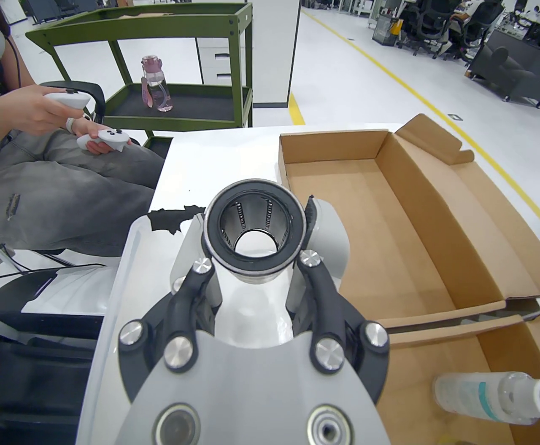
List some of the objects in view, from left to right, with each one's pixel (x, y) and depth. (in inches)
- clear plastic bottle: [152, 65], 31.6 in
- black torn tape: [170, 220], 9.2 in
- green utility cart: [196, 107], 37.0 in
- white filing cabinet: [275, 22], 55.2 in
- black office chair: [425, 22], 106.1 in
- cardboard box: [432, 238], 11.3 in

